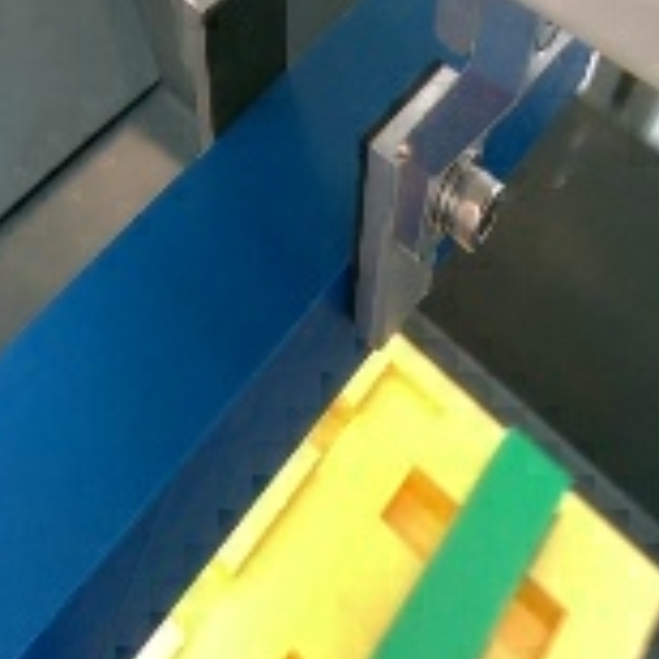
- distance camera the spot at [609, 626]
Give it in centimeters. Answer in JSON.
- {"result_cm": 34.1}
- Tell me the distance from the camera to the spot at [310, 211]. Give it in centimeters. Answer in JSON.
- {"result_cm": 14.8}
- I need to know which is nearer the camera, the spot at [92, 310] or the spot at [357, 485]. Answer in JSON.
- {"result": "spot at [92, 310]"}
